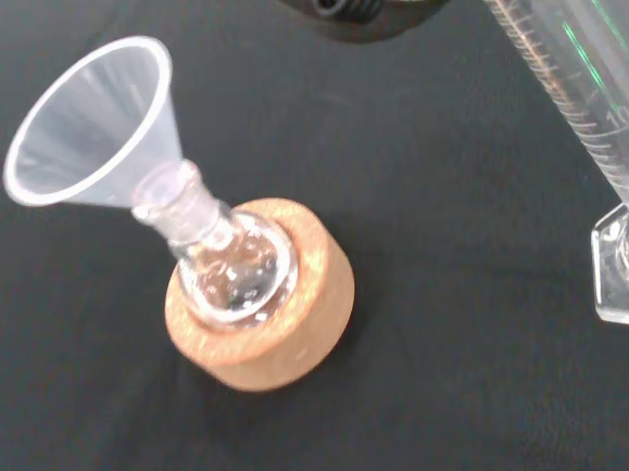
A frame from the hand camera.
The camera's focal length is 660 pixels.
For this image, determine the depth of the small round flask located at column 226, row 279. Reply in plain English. The camera is 26.1 centimeters from the small round flask located at column 226, row 279.
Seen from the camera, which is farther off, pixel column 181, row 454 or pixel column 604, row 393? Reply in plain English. Pixel column 181, row 454.
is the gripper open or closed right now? Can't tell, since only a bit of a dark part shows at the top edge and no jaws are clearly in view.
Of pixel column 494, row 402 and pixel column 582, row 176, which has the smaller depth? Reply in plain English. Pixel column 494, row 402, I think.
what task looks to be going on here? It looks like a lab setup for pouring something into a small container, though no pouring is visible yet.
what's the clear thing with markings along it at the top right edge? It looks like a clear graduated cylinder with a flat-sided base, partly out of frame.
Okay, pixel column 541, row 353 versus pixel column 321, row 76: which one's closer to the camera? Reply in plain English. I'd say pixel column 541, row 353.
